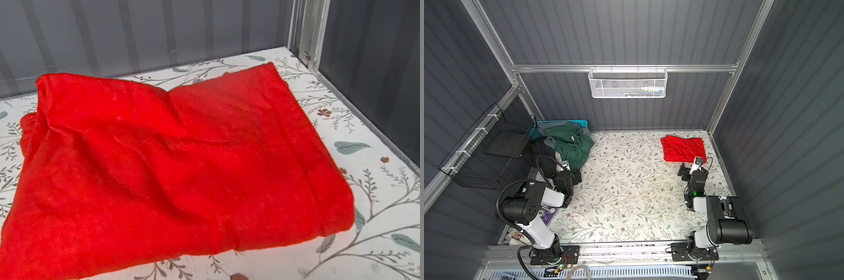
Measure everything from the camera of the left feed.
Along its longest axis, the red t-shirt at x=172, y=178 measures 9 in.
